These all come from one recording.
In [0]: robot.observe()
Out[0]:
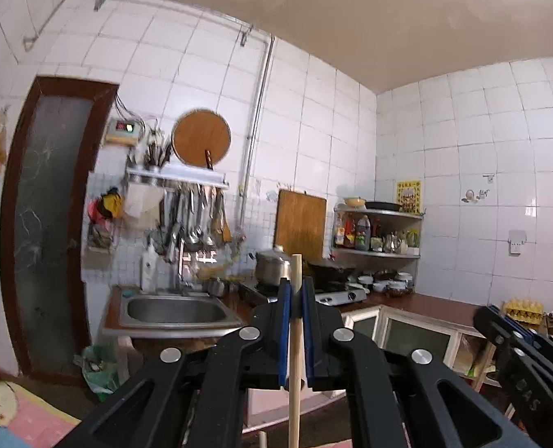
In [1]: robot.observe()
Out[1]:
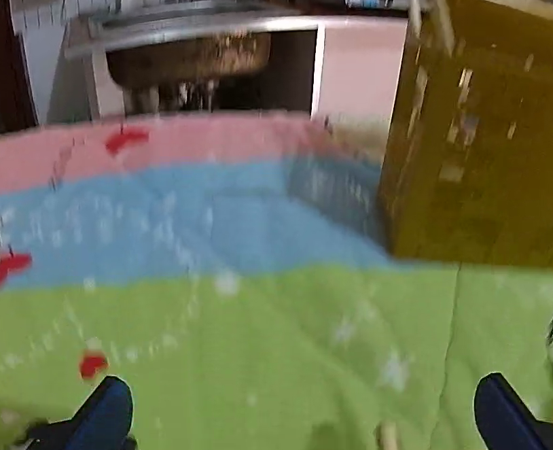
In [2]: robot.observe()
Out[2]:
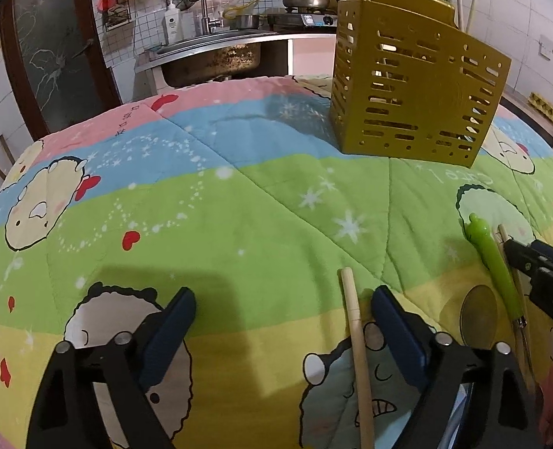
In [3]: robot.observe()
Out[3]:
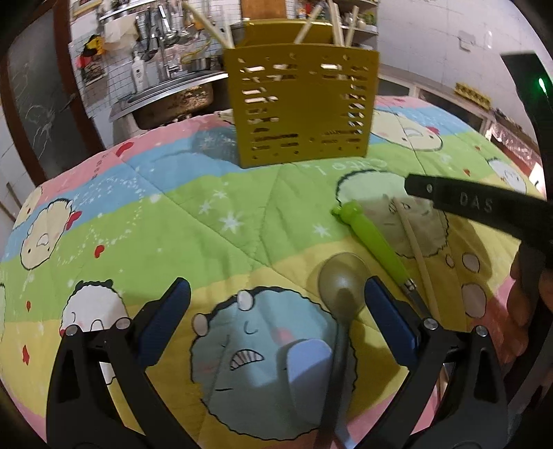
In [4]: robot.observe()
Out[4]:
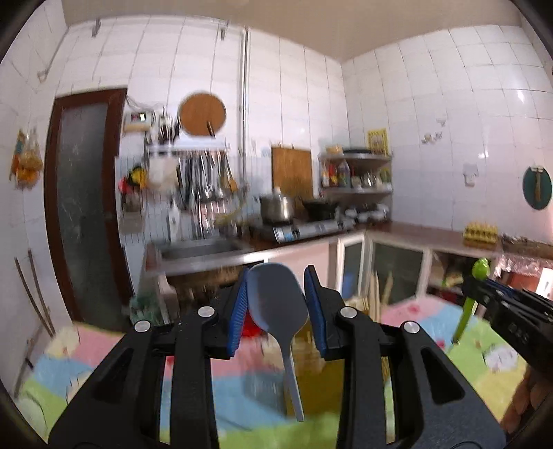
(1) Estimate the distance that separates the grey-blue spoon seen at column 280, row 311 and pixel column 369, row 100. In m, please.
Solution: I'd say 2.52 m.
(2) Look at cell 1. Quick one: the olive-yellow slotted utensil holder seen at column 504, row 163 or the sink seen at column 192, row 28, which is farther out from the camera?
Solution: The sink is further.
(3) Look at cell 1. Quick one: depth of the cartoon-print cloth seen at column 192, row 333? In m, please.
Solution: It's 0.20 m away.
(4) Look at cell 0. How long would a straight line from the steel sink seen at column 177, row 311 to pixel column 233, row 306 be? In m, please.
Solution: Roughly 0.30 m.
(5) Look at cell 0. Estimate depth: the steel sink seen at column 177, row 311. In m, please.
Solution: Roughly 1.04 m.
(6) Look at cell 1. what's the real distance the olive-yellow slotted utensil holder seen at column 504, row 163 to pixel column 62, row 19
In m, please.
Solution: Roughly 1.45 m in a straight line.
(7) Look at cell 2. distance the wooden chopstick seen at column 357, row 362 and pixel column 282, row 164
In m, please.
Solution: Somewhere around 0.14 m.
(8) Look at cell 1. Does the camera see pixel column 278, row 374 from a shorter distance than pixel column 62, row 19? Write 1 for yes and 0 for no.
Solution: 1
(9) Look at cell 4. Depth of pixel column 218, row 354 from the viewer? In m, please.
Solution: The depth is 0.06 m.
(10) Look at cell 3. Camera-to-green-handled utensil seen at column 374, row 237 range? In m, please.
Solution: It's about 0.14 m away.
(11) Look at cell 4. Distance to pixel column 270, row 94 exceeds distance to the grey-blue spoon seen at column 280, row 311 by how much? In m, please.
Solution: Depth difference is 1.57 m.
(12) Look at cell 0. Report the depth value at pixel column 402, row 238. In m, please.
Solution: Close to 1.86 m.
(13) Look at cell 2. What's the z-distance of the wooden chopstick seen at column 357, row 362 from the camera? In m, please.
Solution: 0.09 m or so.
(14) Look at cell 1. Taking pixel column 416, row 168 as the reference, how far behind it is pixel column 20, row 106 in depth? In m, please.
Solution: by 1.05 m
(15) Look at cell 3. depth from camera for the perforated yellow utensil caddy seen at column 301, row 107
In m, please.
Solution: Depth: 0.19 m.
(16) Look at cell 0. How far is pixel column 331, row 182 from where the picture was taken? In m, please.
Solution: Its depth is about 2.01 m.
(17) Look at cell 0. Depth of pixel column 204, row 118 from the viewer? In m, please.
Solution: 1.41 m, roughly.
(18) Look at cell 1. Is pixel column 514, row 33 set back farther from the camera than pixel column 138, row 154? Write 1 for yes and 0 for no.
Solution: 0
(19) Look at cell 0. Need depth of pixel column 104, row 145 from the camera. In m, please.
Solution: About 1.12 m.
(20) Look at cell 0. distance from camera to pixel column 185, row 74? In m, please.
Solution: Its depth is about 1.33 m.
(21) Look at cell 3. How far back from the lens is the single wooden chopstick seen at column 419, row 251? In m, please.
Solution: Close to 0.14 m.
